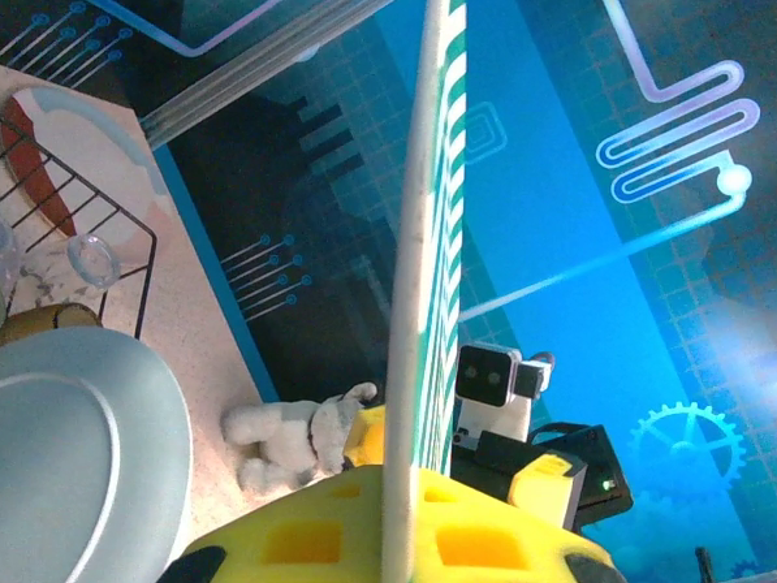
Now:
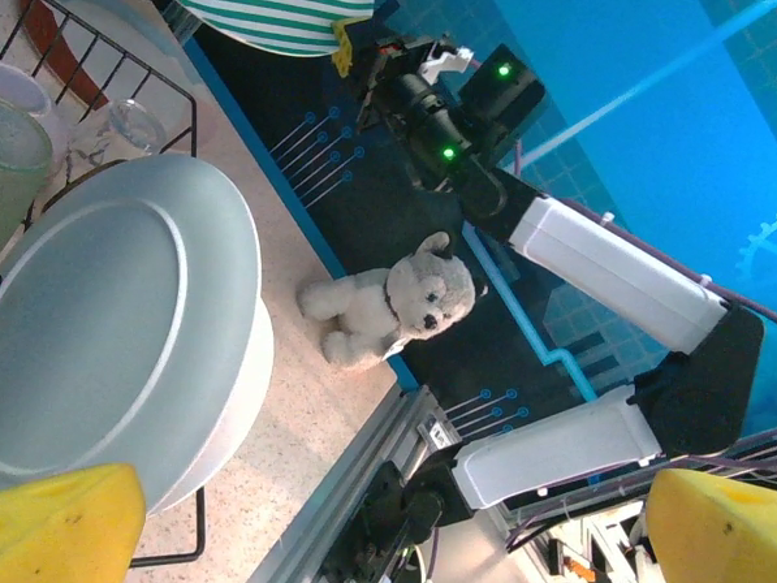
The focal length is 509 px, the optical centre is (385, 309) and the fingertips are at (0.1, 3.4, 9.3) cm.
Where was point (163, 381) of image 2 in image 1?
out of view
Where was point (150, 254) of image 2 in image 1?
[83, 445]
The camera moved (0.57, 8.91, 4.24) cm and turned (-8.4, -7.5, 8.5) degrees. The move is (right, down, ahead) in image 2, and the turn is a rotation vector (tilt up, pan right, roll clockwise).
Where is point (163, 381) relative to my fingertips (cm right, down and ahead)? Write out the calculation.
Match in image 1: out of view, so can't triangulate
Estimated depth ≈ 25.2 cm
Right of the camera = (x - centre x) · depth / focal length = (163 - 385) · 25.2 / 509 = -11.0 cm
Down from the camera = (y - centre y) · depth / focal length = (381 - 309) · 25.2 / 509 = 3.6 cm
Offset = (right, down, depth) - fingertips = (-11.0, 3.6, 25.2) - (0.1, 3.4, 9.3) = (-11.1, 0.2, 15.9) cm
Is that point where the fingertips would close? no
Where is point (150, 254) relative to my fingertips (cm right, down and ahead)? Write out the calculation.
Match in image 1: (83, 445)
Lens distortion: small
Corrected for the turn = (83, 445) rotated by (8.4, 7.5, -8.5) degrees = (190, 396)
Disparity in y = 396 - 254 = 142 px
Pixels from centre = 396 - 309 = 87 px
Depth = (focal length · move down - pixels from centre · move ahead) / disparity = (509 · 8.91 - 87 · 4.24) / 142 = (4535.19 - 368.88) / 142 = 4166.31 / 142 = 29.3 cm
Right of the camera = (x - centre x) · depth / focal length = (150 - 385) · 29.3 / 509 = -13.5 cm
Down from the camera = (y - centre y) · depth / focal length = (254 - 309) · 29.3 / 509 = -3.2 cm
Offset = (right, down, depth) - fingertips = (-13.5, -3.2, 29.3) - (0.1, 3.4, 9.3) = (-13.6, -6.6, 20.0) cm
Is that point where the fingertips would close? no
